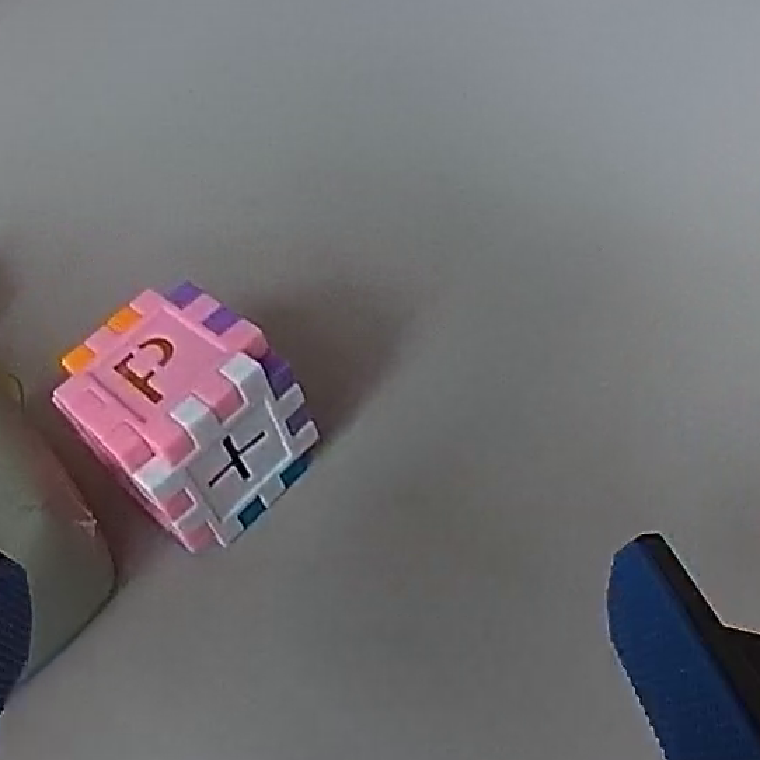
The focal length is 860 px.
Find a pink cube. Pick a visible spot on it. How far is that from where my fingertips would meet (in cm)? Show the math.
Where the fingertips would meet: pixel (327, 569), depth: about 12.9 cm
Pink cube: pixel (181, 396), depth: about 16.7 cm
Forward = object depth - fingertip depth = 16.7 - 12.9 = 3.8 cm
Right of the fingertips: about -2.8 cm
Down from the fingertips: about -2.4 cm
Straight-line distance = sqrt(forward^2 + right^2 + down^2) = sqrt(3.8^2 + (-2.8)^2 + (-2.4)^2) = 5.3 cm
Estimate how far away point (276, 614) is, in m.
0.172
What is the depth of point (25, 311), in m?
0.258
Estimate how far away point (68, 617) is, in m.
0.173
